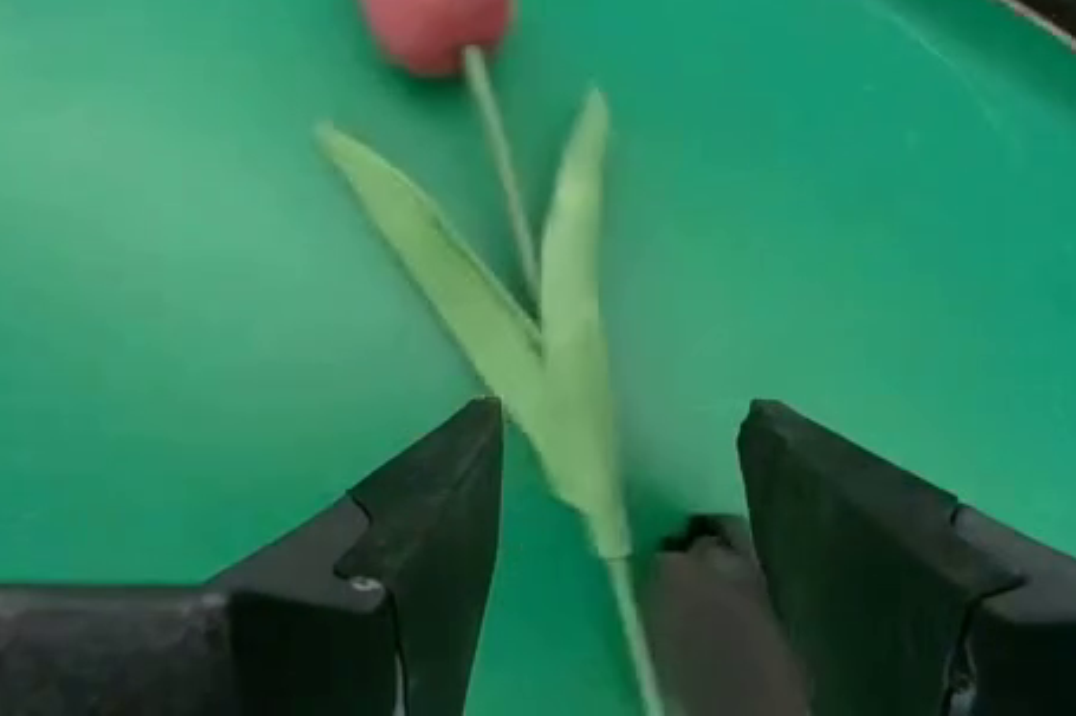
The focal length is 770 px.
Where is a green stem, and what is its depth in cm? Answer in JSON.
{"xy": [620, 573], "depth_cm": 16.9}
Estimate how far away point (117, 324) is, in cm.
17.2
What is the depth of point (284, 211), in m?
0.181
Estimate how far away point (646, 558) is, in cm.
17.3
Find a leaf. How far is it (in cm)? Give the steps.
Location: (578, 440)
Edges: (566, 144), (585, 517)
Span in the image = sqrt((585 - 566)^2 + (517 - 144)^2) = 373 px
Actual span ≈ 8.6 cm
Distance = focal length * actual span / span in the image = 770 * 8.6 / 373 = 17.8 cm
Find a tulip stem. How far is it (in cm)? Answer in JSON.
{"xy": [478, 76], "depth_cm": 17.6}
